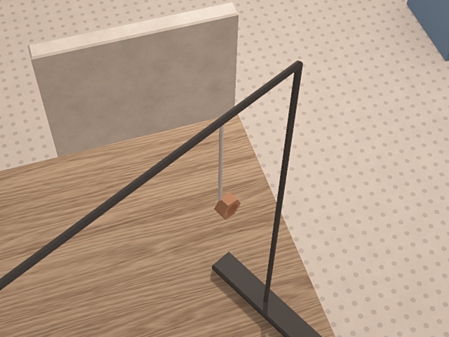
Q: i wonder if the nut is wider than 0.31 in
A: Yes
